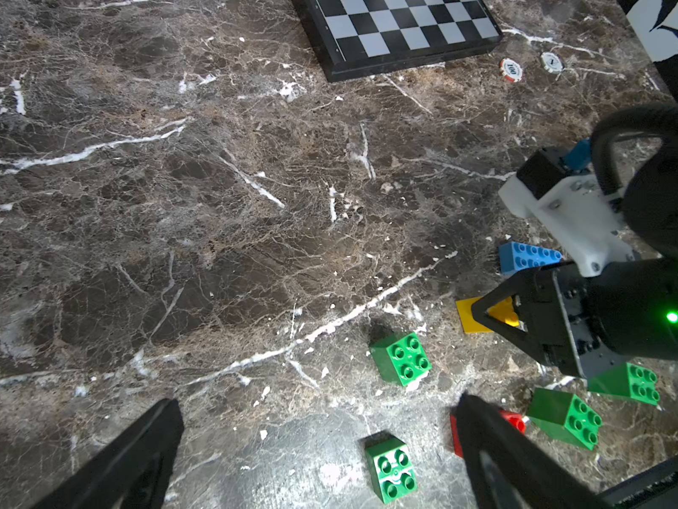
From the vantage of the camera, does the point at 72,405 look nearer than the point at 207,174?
Yes

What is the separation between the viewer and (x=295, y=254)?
28.3 cm

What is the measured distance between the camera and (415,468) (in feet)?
0.871

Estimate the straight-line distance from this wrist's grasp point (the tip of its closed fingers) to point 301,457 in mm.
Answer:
183

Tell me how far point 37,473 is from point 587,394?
50.8cm

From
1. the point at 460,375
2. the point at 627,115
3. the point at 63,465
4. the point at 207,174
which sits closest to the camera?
the point at 627,115

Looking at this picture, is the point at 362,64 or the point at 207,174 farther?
the point at 362,64

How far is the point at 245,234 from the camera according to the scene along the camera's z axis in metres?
0.273

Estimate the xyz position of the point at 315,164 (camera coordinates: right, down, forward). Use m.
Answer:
(-0.029, -0.094, 0.315)

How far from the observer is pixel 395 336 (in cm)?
27.2

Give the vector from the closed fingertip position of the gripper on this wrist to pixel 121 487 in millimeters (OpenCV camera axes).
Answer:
(-44, 4, -31)

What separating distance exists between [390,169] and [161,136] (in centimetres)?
25.2

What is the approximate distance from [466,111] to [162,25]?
396 millimetres

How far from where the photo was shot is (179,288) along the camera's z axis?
0.243 meters

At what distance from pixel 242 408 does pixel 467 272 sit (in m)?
0.267

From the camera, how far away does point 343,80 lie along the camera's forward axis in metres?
0.359

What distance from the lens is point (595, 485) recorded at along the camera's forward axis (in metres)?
0.314

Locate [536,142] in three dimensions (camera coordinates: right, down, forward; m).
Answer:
(0.279, -0.150, 0.429)

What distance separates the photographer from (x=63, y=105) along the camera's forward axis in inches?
9.88

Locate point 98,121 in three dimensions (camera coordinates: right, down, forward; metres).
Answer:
(-0.238, -0.123, 0.257)

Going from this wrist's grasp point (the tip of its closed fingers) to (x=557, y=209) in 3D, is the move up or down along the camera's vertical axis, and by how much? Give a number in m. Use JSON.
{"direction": "up", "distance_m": 0.077}

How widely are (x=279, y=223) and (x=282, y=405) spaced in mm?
157

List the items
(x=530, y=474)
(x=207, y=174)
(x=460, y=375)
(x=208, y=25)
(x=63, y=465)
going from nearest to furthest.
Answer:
(x=530, y=474) → (x=63, y=465) → (x=207, y=174) → (x=460, y=375) → (x=208, y=25)

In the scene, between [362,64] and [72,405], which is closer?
[72,405]

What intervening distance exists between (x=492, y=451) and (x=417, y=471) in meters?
0.226

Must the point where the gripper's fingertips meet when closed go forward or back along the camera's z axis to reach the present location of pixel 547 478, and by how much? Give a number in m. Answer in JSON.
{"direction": "back", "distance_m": 0.030}

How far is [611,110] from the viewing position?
19.73 inches
